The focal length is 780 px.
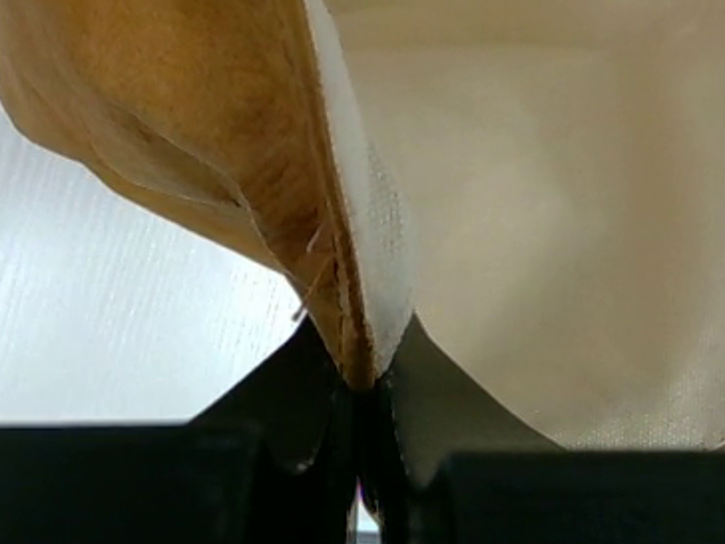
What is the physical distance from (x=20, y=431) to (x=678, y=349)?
0.592 feet

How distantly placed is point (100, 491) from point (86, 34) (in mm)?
104

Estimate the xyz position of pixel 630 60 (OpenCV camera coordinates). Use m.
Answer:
(0.107, -0.084, 0.303)

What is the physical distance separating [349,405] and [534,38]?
11.14 inches

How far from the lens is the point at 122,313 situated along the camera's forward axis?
0.362 metres

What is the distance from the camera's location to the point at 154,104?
11.5cm

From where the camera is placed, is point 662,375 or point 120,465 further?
point 662,375

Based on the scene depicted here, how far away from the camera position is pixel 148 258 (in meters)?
0.357

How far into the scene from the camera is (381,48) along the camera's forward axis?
13.56 inches

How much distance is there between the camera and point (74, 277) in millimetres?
348

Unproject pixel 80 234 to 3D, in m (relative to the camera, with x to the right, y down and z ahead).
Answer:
(-0.124, -0.017, 0.342)

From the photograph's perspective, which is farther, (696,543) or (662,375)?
(662,375)

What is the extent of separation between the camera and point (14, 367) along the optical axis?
35.2 centimetres

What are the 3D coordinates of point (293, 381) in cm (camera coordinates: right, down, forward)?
(-0.8, 1.3, 9.5)

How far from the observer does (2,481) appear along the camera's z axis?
0.111 feet

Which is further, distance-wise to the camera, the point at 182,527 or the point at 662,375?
the point at 662,375

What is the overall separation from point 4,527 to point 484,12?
0.353 metres

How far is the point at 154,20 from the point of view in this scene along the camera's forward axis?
0.113 m

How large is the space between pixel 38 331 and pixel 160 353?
5.6cm

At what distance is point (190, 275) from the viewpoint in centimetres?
36.7

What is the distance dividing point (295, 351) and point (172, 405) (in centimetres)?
29.7
